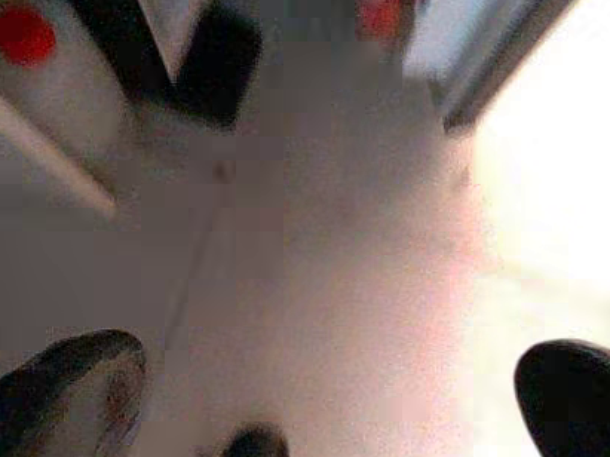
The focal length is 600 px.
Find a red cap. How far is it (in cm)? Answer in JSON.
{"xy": [33, 45], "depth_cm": 42.3}
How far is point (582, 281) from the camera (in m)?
0.628
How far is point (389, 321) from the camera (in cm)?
62.0
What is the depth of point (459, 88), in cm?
47.6
